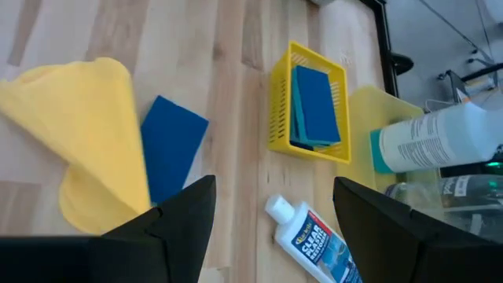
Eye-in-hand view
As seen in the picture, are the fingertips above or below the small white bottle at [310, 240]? above
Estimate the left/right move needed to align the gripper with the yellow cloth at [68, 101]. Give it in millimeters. 168 mm to the left
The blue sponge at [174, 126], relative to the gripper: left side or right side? left
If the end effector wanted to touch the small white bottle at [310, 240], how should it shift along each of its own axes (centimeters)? 6.0 cm to the right, then 16.4 cm down, then 15.1 cm forward
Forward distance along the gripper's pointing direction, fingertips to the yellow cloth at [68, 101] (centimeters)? approximately 12.0 cm
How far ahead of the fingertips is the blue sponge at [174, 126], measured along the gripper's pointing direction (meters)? approximately 0.166 m
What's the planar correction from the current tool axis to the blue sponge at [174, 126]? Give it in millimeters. 94 mm to the left, then 25 mm down
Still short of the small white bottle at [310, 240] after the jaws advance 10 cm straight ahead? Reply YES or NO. YES
